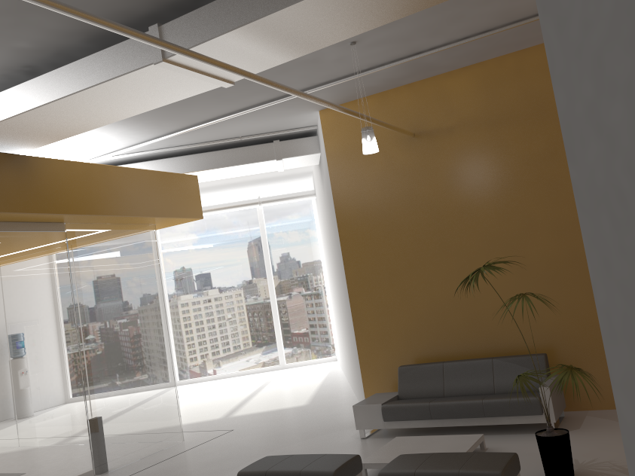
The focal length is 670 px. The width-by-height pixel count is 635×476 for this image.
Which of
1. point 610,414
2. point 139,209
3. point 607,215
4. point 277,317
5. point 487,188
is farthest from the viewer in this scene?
point 277,317

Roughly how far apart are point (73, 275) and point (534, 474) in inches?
235

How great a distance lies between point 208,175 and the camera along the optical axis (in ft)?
37.2

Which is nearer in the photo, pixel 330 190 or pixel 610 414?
pixel 610 414

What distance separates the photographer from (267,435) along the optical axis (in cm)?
946

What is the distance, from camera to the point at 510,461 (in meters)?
5.18

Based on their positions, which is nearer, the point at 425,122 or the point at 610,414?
the point at 610,414

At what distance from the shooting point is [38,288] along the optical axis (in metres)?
8.17

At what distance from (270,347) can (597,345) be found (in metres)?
10.6

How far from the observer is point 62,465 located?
807 cm

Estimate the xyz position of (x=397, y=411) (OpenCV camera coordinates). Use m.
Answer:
(0.96, 2.08, 8.10)

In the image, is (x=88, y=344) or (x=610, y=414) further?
(x=88, y=344)

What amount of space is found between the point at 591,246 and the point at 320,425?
8503 millimetres

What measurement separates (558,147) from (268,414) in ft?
20.4

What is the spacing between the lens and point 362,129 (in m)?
7.13

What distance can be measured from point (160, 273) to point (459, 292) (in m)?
4.45

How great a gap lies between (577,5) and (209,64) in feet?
13.3

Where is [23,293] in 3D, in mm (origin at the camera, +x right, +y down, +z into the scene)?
(-3536, 666, 7985)

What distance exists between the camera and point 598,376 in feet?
26.4

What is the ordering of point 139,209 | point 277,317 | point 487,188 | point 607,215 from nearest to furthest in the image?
1. point 607,215
2. point 487,188
3. point 139,209
4. point 277,317

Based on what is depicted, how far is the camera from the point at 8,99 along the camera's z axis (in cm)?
647

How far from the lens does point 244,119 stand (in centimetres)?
961

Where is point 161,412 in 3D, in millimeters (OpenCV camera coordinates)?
(-2255, 2518, 9668)
